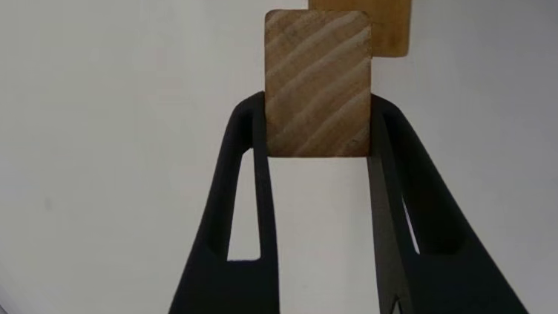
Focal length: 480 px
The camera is 17.0 centimetres above the work surface.
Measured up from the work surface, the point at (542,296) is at 0.0 centimetres.
